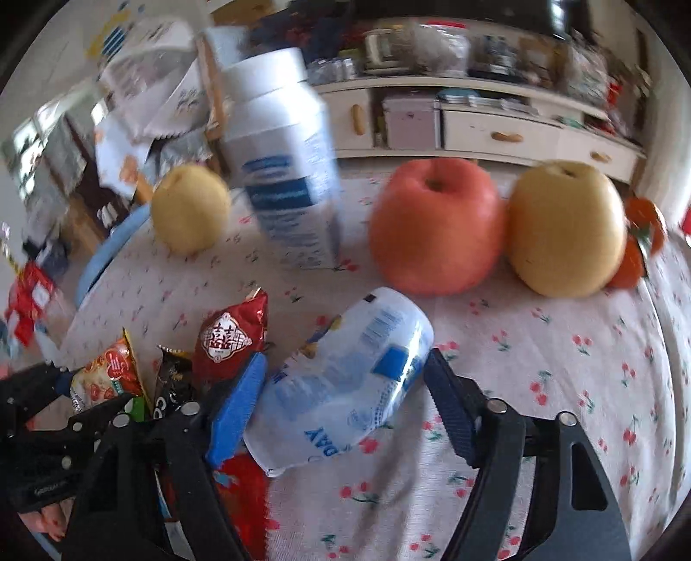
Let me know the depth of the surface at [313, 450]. I'd estimate 86 mm.
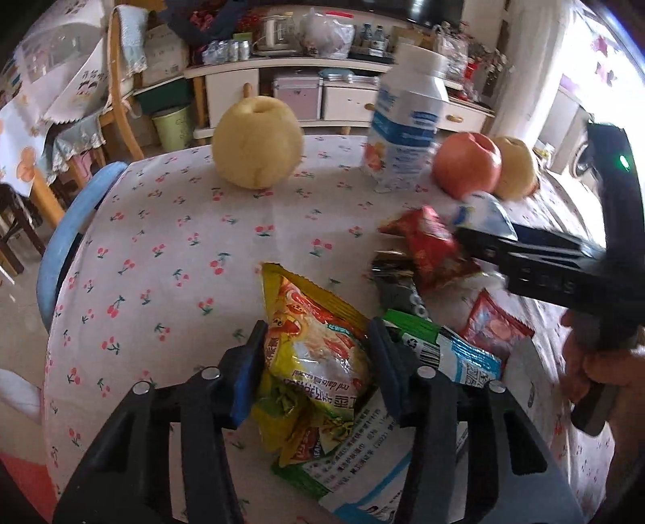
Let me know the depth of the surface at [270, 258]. I'd estimate 164 mm.
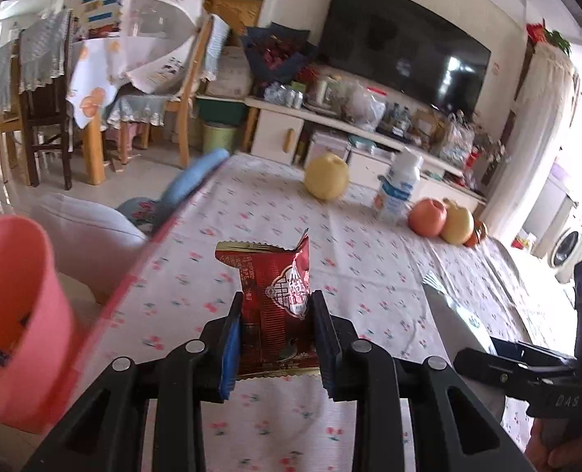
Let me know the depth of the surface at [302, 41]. I'd estimate 1181 mm.
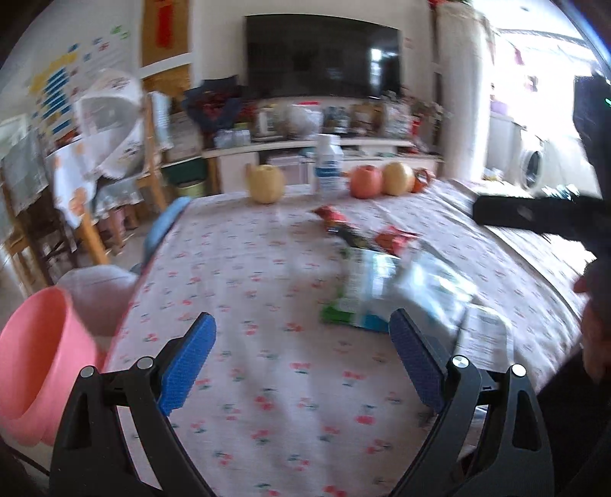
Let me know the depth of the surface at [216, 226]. I'd estimate 400 mm.
